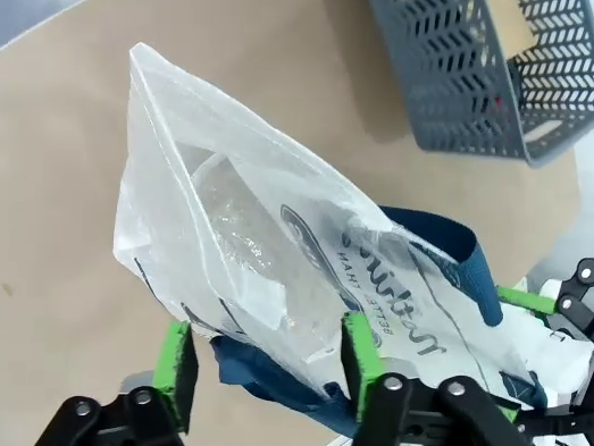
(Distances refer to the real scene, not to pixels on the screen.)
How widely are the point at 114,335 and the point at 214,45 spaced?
29.3 cm

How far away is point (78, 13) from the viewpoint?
291 millimetres

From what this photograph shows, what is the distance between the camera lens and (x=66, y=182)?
0.322 metres

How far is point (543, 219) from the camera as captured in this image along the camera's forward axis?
0.604 metres

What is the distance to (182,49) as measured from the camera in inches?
13.30

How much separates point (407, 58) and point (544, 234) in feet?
1.452

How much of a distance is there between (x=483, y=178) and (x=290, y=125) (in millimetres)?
291

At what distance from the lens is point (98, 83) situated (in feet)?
1.033

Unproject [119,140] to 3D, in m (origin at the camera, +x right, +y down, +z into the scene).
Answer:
(-0.155, -0.074, 0.334)

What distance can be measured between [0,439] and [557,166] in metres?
0.887

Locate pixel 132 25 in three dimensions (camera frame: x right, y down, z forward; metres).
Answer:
(-0.143, -0.175, 0.314)

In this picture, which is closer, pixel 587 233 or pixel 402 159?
pixel 402 159

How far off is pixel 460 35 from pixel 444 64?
3.6 centimetres

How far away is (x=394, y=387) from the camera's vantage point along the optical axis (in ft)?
0.324

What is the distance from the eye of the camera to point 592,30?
0.318m

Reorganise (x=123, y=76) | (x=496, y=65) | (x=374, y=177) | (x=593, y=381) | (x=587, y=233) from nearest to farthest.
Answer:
(x=593, y=381), (x=496, y=65), (x=123, y=76), (x=374, y=177), (x=587, y=233)

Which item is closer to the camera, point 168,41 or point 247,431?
point 168,41

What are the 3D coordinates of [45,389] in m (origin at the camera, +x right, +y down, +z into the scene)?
(-0.259, 0.173, 0.347)

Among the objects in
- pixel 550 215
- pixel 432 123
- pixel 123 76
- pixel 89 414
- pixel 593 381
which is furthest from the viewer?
pixel 550 215

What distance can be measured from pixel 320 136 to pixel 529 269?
17.72 inches

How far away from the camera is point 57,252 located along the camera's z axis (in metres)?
0.331

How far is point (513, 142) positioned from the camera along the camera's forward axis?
0.286 meters

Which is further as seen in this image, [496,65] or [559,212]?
[559,212]
